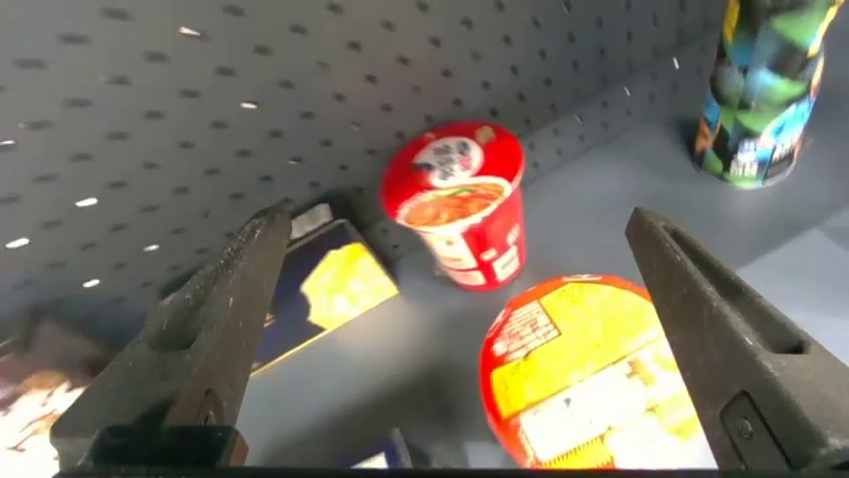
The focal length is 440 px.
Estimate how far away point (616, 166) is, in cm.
40.1
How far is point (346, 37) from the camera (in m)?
0.275
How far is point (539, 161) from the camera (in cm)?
40.5
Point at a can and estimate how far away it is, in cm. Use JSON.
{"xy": [453, 178], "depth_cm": 30.1}
